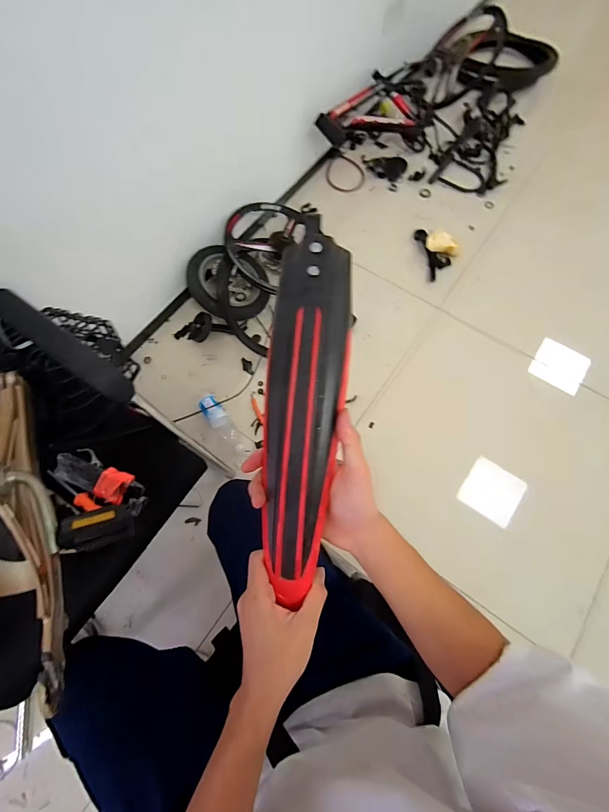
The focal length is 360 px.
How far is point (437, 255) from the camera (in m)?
1.363
